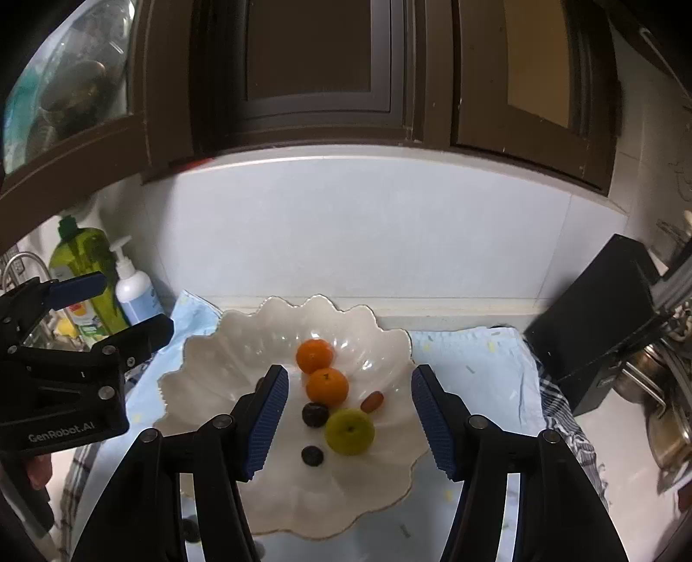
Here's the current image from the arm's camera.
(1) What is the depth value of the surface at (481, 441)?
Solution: Around 6.4 cm.
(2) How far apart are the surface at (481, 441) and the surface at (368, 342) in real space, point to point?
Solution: Around 25.4 cm.
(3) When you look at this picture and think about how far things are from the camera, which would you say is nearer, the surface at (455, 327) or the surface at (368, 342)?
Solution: The surface at (368, 342).
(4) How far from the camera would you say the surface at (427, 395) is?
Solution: Around 9.6 cm.
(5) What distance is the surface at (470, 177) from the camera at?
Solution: Around 26.1 cm.
